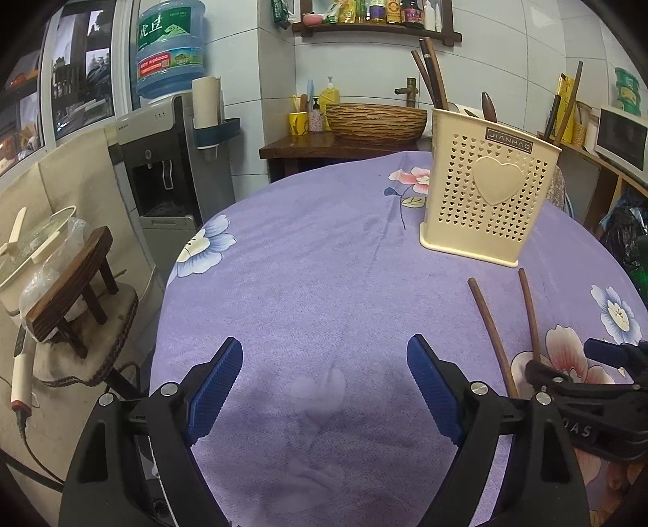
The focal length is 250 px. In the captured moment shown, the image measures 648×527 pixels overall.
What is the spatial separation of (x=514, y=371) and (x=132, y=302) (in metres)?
0.586

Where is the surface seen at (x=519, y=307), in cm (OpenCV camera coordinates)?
(19.3, 3.5, 19.0)

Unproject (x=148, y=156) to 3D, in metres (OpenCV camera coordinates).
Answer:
(-0.577, -0.379, 0.600)

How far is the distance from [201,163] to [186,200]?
5.16 inches

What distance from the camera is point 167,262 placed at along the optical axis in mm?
885

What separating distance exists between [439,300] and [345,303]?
0.278 feet

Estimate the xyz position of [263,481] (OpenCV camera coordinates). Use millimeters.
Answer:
(-34, 117, 99)

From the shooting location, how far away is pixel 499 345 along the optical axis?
15.8 cm

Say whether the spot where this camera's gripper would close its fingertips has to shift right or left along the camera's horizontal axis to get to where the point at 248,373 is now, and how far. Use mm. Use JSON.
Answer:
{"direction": "left", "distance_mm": 53}

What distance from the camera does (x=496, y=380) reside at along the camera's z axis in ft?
0.455

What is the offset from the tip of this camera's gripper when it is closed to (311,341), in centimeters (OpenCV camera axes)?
(-1.0, 1.6, 4.7)

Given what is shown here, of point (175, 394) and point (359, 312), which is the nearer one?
point (175, 394)

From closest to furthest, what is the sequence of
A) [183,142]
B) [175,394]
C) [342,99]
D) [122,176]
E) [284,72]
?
1. [175,394]
2. [183,142]
3. [122,176]
4. [284,72]
5. [342,99]

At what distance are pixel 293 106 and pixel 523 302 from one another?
3.839 ft

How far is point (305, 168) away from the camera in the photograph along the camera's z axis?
83.4 cm

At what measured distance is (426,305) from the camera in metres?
0.201

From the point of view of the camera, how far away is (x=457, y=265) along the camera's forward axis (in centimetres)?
24.1

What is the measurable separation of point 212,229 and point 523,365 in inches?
14.36

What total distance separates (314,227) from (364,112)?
1.916ft

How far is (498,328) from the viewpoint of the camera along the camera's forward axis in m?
0.175

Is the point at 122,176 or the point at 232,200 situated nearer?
the point at 122,176

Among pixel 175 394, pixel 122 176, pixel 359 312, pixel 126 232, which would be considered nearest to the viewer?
pixel 175 394

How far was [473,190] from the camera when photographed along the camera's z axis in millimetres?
207

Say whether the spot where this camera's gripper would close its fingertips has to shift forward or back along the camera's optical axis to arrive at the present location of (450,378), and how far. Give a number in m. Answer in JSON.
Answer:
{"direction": "back", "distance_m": 0.058}

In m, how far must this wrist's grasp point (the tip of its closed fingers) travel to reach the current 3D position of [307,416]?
0.054

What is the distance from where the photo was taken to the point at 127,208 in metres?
0.709

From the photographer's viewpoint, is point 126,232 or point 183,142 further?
point 126,232
